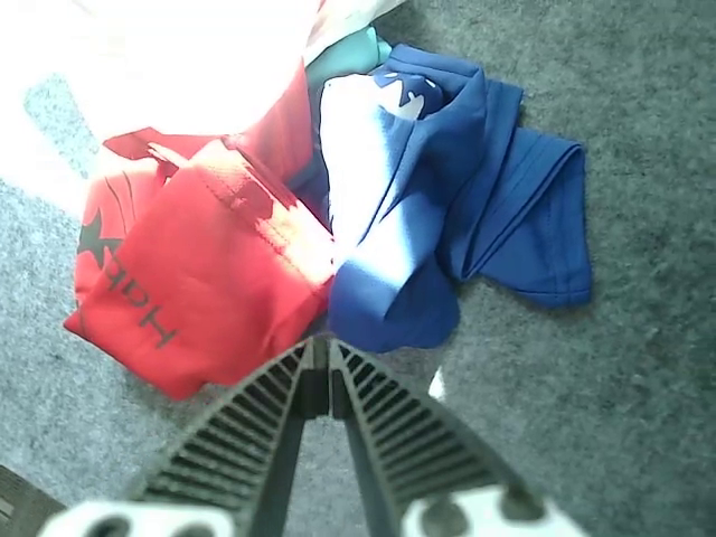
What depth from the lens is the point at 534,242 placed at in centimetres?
26.7

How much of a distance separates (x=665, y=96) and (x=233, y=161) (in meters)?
0.23

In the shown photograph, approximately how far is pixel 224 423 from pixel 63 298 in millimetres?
278

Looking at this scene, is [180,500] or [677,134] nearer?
[180,500]

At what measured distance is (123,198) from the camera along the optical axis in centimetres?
25.3

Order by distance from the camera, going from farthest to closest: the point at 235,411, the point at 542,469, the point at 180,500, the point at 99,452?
the point at 99,452 > the point at 542,469 > the point at 235,411 > the point at 180,500

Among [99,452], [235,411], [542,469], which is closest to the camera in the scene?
[235,411]

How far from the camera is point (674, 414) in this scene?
0.853 feet

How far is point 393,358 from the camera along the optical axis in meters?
0.29

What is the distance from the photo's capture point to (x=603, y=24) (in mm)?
281

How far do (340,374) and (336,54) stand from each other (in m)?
0.19

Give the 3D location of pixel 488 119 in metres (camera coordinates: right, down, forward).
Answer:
(0.071, -0.081, 0.273)

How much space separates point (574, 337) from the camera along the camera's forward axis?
27.1 cm

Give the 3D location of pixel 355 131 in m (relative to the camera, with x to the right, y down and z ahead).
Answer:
(0.000, -0.058, 0.213)

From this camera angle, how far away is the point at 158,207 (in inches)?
8.80

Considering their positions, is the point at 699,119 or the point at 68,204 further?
the point at 68,204

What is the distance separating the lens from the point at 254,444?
0.302 ft

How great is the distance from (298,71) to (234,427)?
171 mm

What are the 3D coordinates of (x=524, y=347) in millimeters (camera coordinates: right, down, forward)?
(91, 42, 275)

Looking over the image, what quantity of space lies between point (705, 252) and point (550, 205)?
82 millimetres

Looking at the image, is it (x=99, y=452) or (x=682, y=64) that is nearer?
(x=682, y=64)

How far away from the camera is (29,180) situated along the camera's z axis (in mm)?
335

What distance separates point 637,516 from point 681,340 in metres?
0.09
